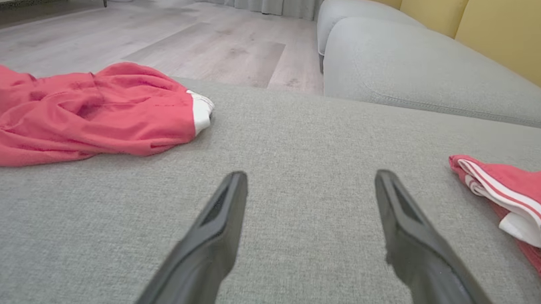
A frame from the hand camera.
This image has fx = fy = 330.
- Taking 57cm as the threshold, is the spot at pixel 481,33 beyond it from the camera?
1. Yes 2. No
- 1.
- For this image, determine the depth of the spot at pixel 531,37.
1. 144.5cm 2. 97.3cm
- 2.
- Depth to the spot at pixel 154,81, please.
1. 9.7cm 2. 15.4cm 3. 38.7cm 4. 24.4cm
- 3.
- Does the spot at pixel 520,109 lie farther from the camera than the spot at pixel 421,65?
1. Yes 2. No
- 2.
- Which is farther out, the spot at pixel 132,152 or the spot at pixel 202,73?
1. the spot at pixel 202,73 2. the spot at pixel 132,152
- 1.
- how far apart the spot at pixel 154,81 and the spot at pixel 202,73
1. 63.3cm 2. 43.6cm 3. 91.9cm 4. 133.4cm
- 4.
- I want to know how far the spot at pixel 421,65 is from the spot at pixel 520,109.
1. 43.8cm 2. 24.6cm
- 2.
